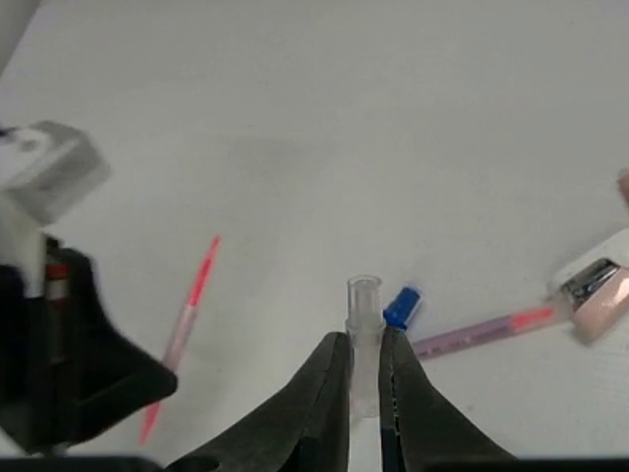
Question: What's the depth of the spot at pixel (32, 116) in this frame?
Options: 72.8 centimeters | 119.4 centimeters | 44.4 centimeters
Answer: 72.8 centimeters

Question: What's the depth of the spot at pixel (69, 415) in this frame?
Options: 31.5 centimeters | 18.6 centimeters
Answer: 31.5 centimeters

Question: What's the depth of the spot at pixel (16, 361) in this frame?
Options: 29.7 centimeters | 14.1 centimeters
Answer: 29.7 centimeters

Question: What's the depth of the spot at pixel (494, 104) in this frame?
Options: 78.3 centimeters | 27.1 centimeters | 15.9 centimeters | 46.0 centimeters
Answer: 46.0 centimeters

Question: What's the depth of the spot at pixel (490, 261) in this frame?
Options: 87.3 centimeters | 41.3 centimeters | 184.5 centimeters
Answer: 41.3 centimeters

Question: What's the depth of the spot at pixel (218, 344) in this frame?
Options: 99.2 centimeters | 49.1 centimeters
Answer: 49.1 centimeters

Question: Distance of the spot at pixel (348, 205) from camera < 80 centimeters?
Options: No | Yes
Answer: Yes

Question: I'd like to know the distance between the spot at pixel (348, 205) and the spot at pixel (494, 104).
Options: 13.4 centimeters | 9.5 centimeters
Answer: 13.4 centimeters

